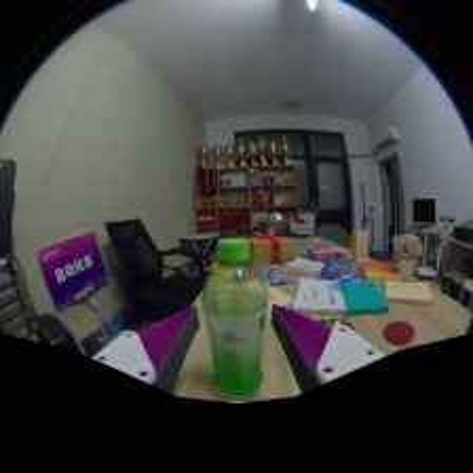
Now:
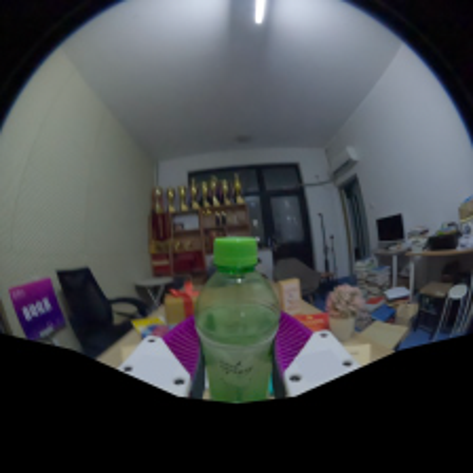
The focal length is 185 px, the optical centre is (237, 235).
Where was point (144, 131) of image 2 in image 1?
[191, 91]
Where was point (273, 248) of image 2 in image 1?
[316, 211]
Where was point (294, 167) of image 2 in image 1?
[339, 137]
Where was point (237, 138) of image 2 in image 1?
[285, 102]
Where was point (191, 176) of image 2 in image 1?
[237, 135]
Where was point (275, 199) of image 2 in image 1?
[320, 165]
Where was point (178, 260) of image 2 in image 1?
[224, 216]
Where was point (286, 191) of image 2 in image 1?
[330, 158]
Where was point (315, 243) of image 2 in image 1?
[355, 213]
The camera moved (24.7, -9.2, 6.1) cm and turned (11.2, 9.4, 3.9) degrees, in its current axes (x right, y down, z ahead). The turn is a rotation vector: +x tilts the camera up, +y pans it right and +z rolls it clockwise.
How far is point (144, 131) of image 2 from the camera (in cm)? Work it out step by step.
In image 1: (191, 91)
Lens distortion: too large to triangulate
Depth by eye ≈ 222.5 cm
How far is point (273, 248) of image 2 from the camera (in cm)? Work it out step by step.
In image 1: (316, 211)
Lens distortion: too large to triangulate
Depth by eye ≈ 335.5 cm
